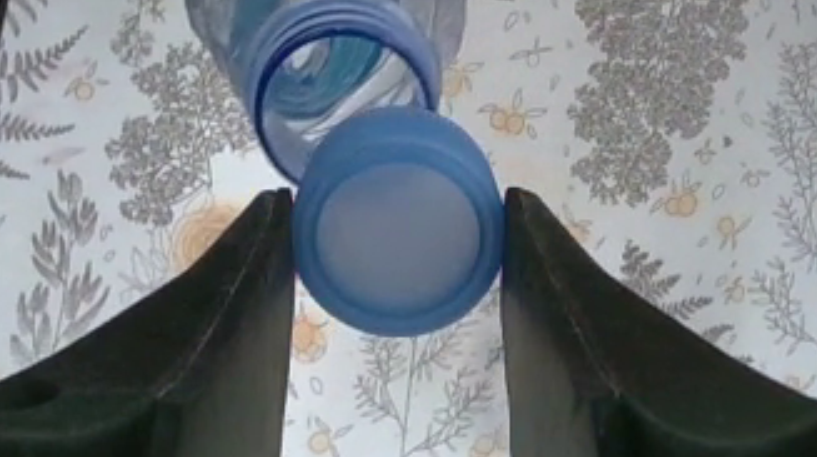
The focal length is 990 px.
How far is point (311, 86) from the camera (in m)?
0.170
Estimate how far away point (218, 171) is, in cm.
43.3
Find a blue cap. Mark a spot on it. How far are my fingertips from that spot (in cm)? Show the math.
Where the fingertips would meet: pixel (401, 214), depth ≈ 14.9 cm
Blue cap: pixel (401, 203), depth ≈ 13.8 cm
Forward = object depth - fingertip depth = 13.8 - 14.9 = -1.1 cm
Right of the fingertips ≈ 0.0 cm
Down from the fingertips ≈ -0.3 cm
Distance = √(forward² + right² + down²) = √((-1.1)² + 0.0² + (-0.3)²) = 1.1 cm
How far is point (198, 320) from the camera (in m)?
0.093
